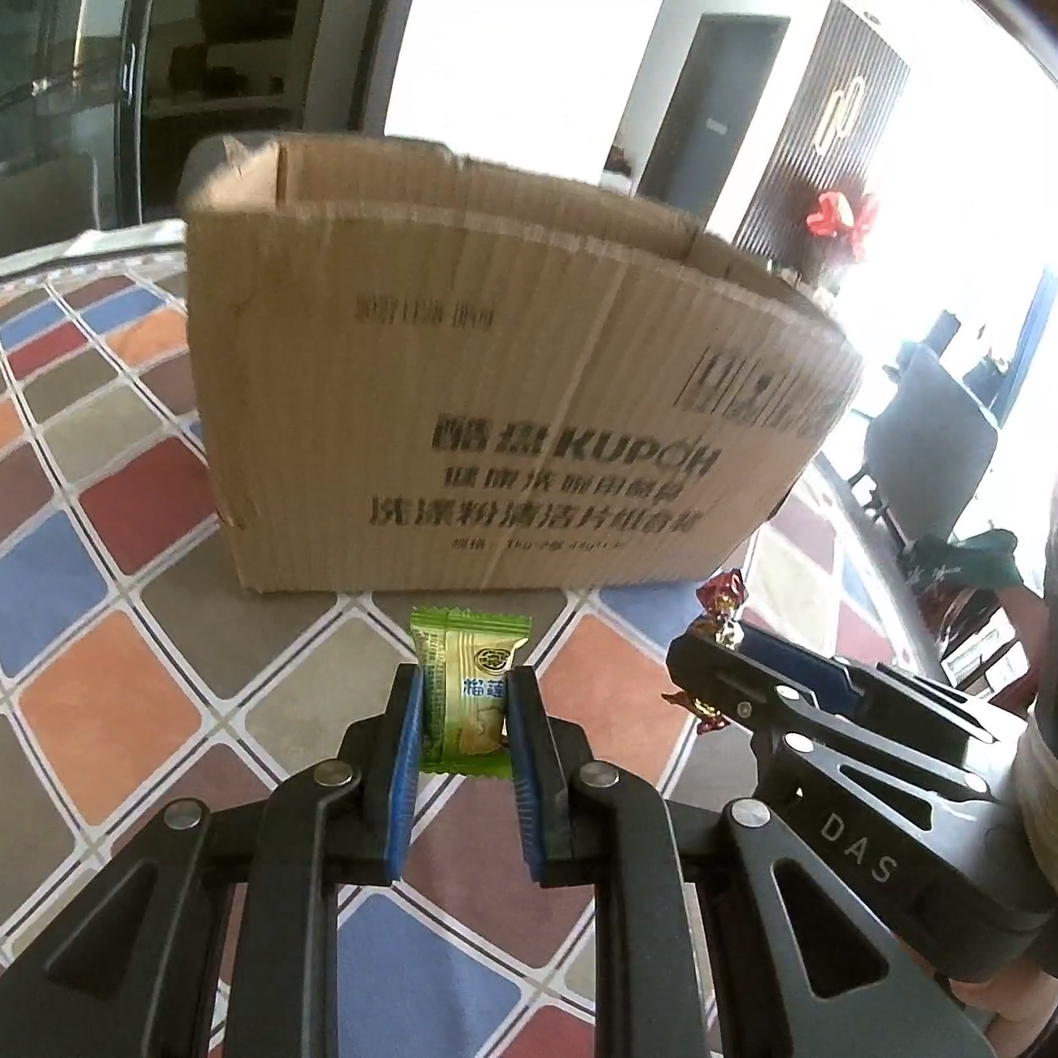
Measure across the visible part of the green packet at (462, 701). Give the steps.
Actual size: about 4.1 cm
Opposite edges: (455, 773), (471, 612)
Size in the image = sqrt((471 - 455)^2 + (773 - 612)^2) = 162 px
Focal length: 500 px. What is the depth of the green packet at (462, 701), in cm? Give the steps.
Distance from the camera = focal length * actual size / size in the image = 500 * 4.1 / 162 = 12.7 cm
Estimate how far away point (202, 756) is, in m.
0.153
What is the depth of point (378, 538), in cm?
17.3
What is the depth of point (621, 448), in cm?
15.1
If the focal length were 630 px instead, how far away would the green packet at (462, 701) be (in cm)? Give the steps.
Distance from the camera = focal length * actual size / size in the image = 630 * 4.1 / 162 = 15.9 cm
